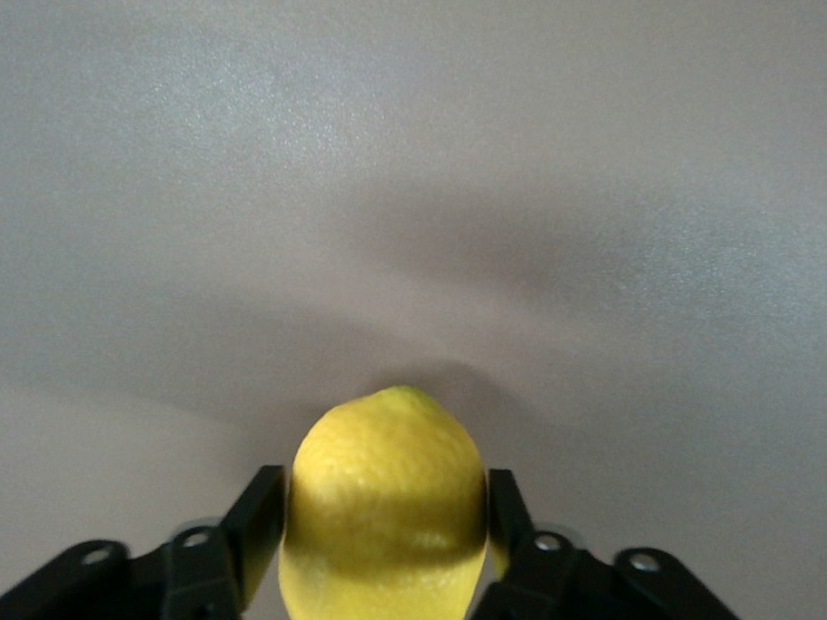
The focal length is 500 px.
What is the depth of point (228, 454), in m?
0.21
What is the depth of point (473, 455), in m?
0.15
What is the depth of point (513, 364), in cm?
19.3
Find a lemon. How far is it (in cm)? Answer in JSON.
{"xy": [385, 535], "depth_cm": 12.6}
